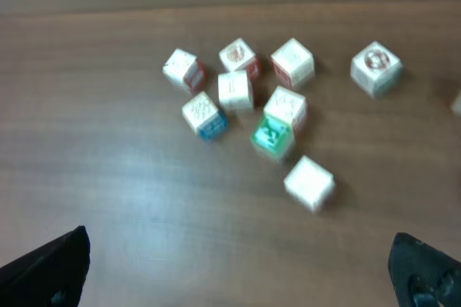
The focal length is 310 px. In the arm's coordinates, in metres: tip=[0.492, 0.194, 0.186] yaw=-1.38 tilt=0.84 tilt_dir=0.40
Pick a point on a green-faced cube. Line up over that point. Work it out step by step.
Green-faced cube: at (274, 135)
Going straight down, the gripper lands at: (290, 257)
Offset right in the image ≈ -0.007 m
Offset up in the image ≈ 0.103 m
Image right, in the arm's axes = (cos(yaw), sin(yaw)) = (cos(-1.38), sin(-1.38)) = (0.190, -0.982)
Image up, in the arm's axes = (-sin(yaw), cos(yaw)) = (0.982, 0.190)
Move = offset right × image right + offset up × image up = -0.007 × (0.190, -0.982) + 0.103 × (0.982, 0.190) = (0.100, 0.026) m
Target = tip + move = (0.492, 0.194) + (0.100, 0.026) = (0.592, 0.220) m
Distance to move = √(0.100² + 0.026²) = 0.103 m
Lined up before moving (within 0.02 m)? 0.103 ≥ 0.02, so no
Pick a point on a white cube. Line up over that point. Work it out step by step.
White cube: at (375, 63)
Going straight down, the gripper lands at: (290, 257)
Offset right in the image ≈ 0.090 m
Offset up in the image ≈ 0.165 m
Image right, in the arm's axes = (cos(yaw), sin(yaw)) = (cos(-1.38), sin(-1.38)) = (0.190, -0.982)
Image up, in the arm's axes = (-sin(yaw), cos(yaw)) = (0.982, 0.190)
Move = offset right × image right + offset up × image up = 0.090 × (0.190, -0.982) + 0.165 × (0.982, 0.190) = (0.179, -0.057) m
Target = tip + move = (0.492, 0.194) + (0.179, -0.057) = (0.671, 0.137) m
Distance to move = √(0.179² + (-0.057)²) = 0.188 m
Lined up before moving (within 0.02 m)? 0.188 ≥ 0.02, so no
